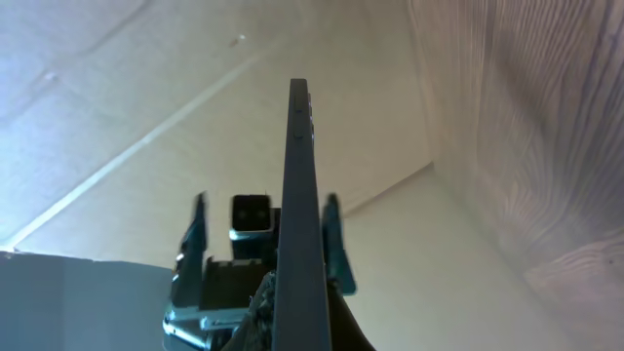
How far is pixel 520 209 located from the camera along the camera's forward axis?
1.759ft

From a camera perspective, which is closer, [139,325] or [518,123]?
[518,123]

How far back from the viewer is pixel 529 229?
1.804ft

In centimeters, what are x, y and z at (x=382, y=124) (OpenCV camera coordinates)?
(16.4, -11.0, 70.3)

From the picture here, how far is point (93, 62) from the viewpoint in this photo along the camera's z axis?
356 mm

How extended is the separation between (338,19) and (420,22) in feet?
0.394

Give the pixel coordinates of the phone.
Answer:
(299, 195)

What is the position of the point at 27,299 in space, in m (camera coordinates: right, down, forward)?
(-2.057, 0.921, 2.296)

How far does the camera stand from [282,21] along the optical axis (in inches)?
16.28

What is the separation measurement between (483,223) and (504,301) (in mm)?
214

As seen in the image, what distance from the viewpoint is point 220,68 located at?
0.430 m

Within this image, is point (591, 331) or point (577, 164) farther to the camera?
point (591, 331)

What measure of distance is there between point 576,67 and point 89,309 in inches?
110.26

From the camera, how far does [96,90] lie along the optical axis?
15.04 inches

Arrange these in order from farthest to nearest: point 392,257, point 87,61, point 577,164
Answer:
point 392,257, point 87,61, point 577,164

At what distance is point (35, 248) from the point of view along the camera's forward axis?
0.552 meters

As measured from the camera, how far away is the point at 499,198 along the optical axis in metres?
0.599

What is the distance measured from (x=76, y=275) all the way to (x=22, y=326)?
42.3 centimetres
